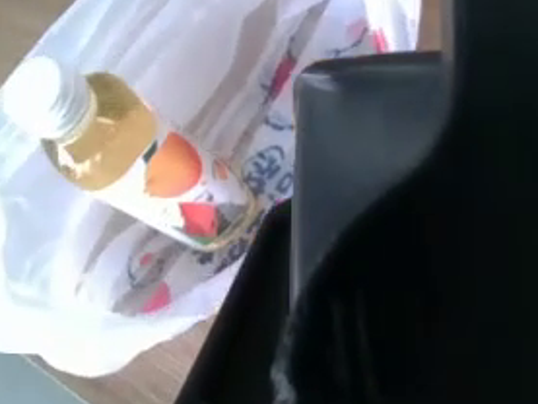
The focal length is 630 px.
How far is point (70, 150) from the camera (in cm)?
33.9
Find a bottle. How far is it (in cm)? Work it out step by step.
Pixel: (117, 154)
Opposite edges: (94, 195), (156, 116)
Size in pixels = sqrt((156 - 94)**2 + (195 - 116)**2) = 100 px
Real size ~ 5.8 cm
Distance from the camera = focal length * real size / size in pixels = 630 * 5.8 / 100 = 36.5 cm
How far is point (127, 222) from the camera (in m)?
0.49
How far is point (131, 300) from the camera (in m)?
0.46
